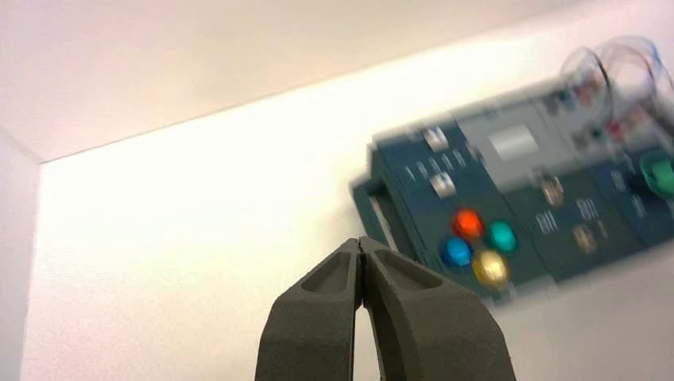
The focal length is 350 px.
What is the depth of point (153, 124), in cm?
53.9
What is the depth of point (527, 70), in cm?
55.9
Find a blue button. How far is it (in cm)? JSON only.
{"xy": [457, 254], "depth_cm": 32.9}
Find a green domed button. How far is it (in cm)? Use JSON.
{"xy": [501, 234], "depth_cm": 33.4}
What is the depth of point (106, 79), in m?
0.46
